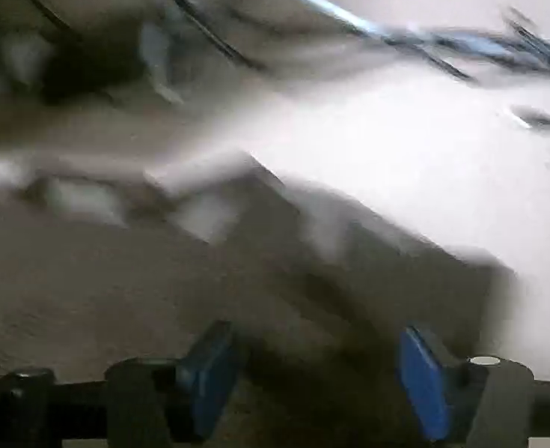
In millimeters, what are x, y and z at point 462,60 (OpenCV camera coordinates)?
(127, -112, 357)

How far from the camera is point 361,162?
1.014 ft

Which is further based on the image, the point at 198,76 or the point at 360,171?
the point at 198,76

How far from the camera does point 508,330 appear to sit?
0.707 feet

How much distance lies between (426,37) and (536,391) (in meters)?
0.317

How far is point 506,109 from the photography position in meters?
0.319

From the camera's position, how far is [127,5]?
43.1 cm

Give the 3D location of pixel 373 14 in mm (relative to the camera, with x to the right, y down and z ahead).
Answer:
(71, -154, 386)

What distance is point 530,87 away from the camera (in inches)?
12.98

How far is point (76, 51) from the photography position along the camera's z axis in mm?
423

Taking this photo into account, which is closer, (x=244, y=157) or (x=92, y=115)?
(x=244, y=157)

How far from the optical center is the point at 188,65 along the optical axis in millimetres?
380

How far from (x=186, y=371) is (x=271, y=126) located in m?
0.263

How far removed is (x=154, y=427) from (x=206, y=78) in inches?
14.00

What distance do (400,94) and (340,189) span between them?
96mm

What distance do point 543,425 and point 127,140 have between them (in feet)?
1.084

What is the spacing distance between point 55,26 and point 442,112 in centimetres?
35.1

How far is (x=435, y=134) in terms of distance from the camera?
314 millimetres

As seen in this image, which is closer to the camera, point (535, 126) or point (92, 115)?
point (535, 126)

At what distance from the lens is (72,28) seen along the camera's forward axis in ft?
1.490

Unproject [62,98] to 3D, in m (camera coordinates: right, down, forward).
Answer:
(-0.175, -0.101, 0.426)
